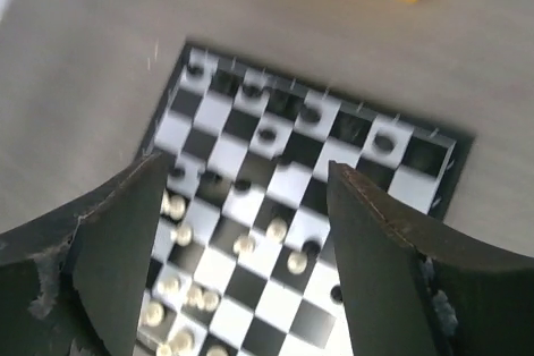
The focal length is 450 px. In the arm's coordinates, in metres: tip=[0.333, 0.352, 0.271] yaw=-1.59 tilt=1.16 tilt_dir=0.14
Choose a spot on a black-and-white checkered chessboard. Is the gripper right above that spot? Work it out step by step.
Black-and-white checkered chessboard: at (253, 134)
Going straight down, the gripper lands at: (345, 212)
Gap right in the image ≈ -0.076 m
Gap up in the image ≈ 0.069 m
Image right, in the arm's axes = (cos(yaw), sin(yaw)) = (cos(-1.59), sin(-1.59)) = (-0.019, -1.000)
Image up, in the arm's axes = (-sin(yaw), cos(yaw)) = (1.000, -0.019)
Move = gap right × image right + gap up × image up = -0.076 × (-0.019, -1.000) + 0.069 × (1.000, -0.019) = (0.070, 0.075) m
New position = tip + move = (0.333, 0.352) + (0.070, 0.075) = (0.403, 0.427) m
Distance to move = √(0.070² + 0.075²) = 0.103 m
Lined up (within 0.02 m)? 0.103 ≥ 0.02, so no
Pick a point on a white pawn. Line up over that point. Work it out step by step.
White pawn: at (179, 344)
Going straight down, the gripper lands at: (345, 212)
Gap right in the image ≈ -0.143 m
Gap up in the image ≈ -0.112 m
Image right, in the arm's axes = (cos(yaw), sin(yaw)) = (cos(-1.59), sin(-1.59)) = (-0.019, -1.000)
Image up, in the arm's axes = (-sin(yaw), cos(yaw)) = (1.000, -0.019)
Move = gap right × image right + gap up × image up = -0.143 × (-0.019, -1.000) + (-0.112) × (1.000, -0.019) = (-0.109, 0.145) m
New position = tip + move = (0.333, 0.352) + (-0.109, 0.145) = (0.224, 0.497) m
Distance to move = √((-0.109)² + 0.145²) = 0.181 m
Lined up to begin with (within 0.02 m)? 0.181 ≥ 0.02, so no
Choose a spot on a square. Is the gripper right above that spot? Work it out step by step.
Square: at (278, 305)
Going straight down, the gripper lands at: (345, 212)
Gap right in the image ≈ -0.056 m
Gap up in the image ≈ -0.076 m
Image right, in the arm's axes = (cos(yaw), sin(yaw)) = (cos(-1.59), sin(-1.59)) = (-0.019, -1.000)
Image up, in the arm's axes = (-sin(yaw), cos(yaw)) = (1.000, -0.019)
Move = gap right × image right + gap up × image up = -0.056 × (-0.019, -1.000) + (-0.076) × (1.000, -0.019) = (-0.075, 0.057) m
New position = tip + move = (0.333, 0.352) + (-0.075, 0.057) = (0.258, 0.409) m
Distance to move = √((-0.075)² + 0.057²) = 0.094 m
Lined up (within 0.02 m)? 0.094 ≥ 0.02, so no
